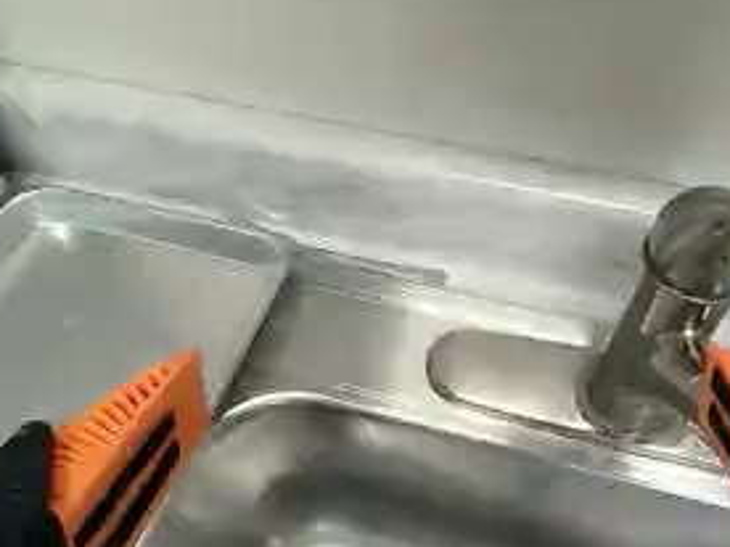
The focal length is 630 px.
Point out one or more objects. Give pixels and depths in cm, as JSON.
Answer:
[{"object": "curved metal faucet", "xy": [641, 339], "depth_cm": 30.3}, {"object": "shallow metal tray", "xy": [104, 310], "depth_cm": 49.0}]

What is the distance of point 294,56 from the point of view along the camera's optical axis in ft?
1.303

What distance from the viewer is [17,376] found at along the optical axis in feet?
1.536

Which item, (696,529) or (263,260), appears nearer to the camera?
(696,529)

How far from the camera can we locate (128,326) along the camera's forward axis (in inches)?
18.85

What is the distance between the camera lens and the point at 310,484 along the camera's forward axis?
52.1 centimetres

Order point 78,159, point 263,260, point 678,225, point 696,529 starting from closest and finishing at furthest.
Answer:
point 678,225 → point 696,529 → point 263,260 → point 78,159

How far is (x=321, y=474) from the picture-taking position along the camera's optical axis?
0.510 meters

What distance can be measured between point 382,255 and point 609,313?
173 mm

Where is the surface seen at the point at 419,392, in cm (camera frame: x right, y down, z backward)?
(3.7, 7.8, -42.6)

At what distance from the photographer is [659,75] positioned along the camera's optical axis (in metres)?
0.317

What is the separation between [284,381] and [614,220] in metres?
0.243

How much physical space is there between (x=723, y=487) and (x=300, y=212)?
13.31 inches

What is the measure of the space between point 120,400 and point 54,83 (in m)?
0.409

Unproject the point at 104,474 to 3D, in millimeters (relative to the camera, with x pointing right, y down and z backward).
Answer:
(-52, 41, -141)

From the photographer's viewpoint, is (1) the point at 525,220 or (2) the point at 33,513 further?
(1) the point at 525,220

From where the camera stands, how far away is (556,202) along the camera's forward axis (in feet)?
1.284

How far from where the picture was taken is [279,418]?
450mm
